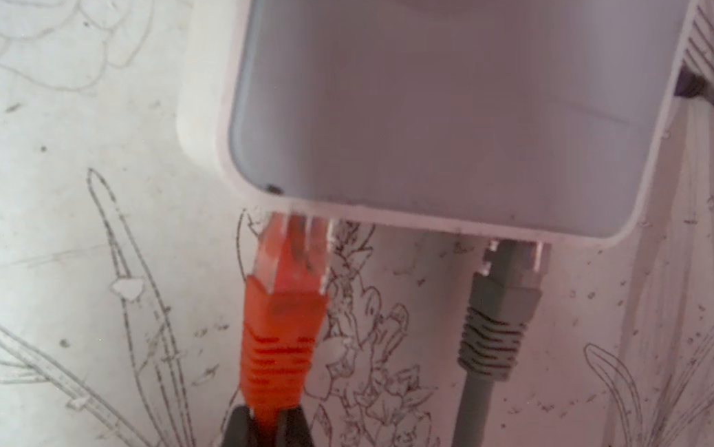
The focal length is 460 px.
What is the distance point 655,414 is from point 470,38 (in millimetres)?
152

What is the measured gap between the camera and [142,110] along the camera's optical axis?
0.084m

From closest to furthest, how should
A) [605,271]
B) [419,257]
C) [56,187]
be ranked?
1. [56,187]
2. [419,257]
3. [605,271]

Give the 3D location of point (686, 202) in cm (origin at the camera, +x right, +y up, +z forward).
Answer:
(9.7, 0.8, 16.5)

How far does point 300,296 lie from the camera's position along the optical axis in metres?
0.082

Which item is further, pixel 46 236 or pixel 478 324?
pixel 478 324

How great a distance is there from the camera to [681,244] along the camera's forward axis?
6.64 inches

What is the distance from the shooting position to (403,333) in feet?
0.417

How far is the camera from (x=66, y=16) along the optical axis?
0.074 meters

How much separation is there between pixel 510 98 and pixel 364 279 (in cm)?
5.1

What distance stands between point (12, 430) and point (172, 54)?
0.258ft

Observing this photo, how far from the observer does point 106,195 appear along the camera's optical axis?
0.279ft

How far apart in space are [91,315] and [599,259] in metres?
0.138

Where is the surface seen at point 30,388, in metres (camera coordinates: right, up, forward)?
(-0.066, -0.032, 0.087)

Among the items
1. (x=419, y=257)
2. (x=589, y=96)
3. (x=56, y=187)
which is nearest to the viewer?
(x=56, y=187)

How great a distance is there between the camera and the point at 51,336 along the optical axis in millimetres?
87

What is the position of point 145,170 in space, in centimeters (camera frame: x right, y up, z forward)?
(-4.3, 1.0, 8.7)

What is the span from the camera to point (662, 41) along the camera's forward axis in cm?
10.8

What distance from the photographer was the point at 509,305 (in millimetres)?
116

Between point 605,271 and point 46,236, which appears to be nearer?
point 46,236

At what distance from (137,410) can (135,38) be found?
0.074 meters

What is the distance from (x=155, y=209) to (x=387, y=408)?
78 millimetres
